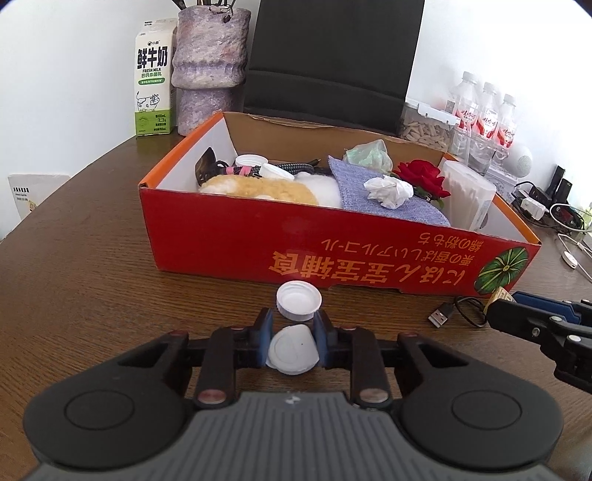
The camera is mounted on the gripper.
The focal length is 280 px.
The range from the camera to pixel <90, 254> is 0.194 meters.
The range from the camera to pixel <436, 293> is 0.208 meters.
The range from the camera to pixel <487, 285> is 0.204 meters.
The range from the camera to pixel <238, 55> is 0.367 meters.
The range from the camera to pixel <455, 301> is 0.205 meters.
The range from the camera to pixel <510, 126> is 0.418 meters.
